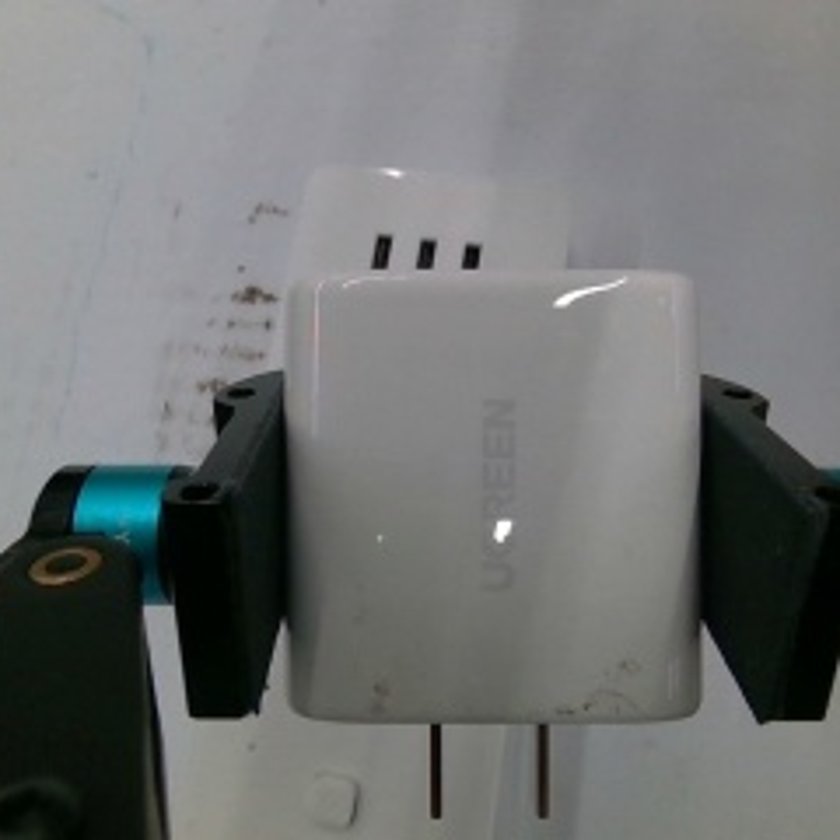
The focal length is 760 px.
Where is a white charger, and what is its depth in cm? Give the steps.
Location: (491, 411)
Edge pixels: (288, 447), (698, 447)
Size in the image = 698 - 288 = 410 px
Actual size ~ 5.0 cm
Distance = focal length * actual size / size in the image = 760 * 5.0 / 410 = 9.3 cm
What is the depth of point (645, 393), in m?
0.092
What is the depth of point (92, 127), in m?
0.294
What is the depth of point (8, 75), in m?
0.304
